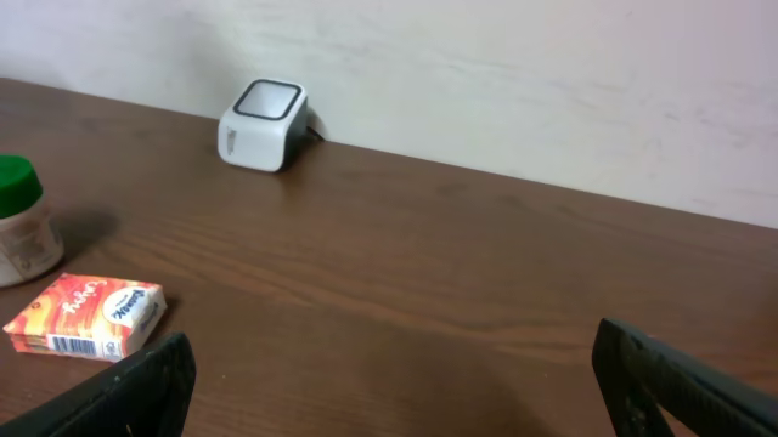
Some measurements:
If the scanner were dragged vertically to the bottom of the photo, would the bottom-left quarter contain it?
Yes.
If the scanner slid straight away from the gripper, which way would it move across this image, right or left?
Left.
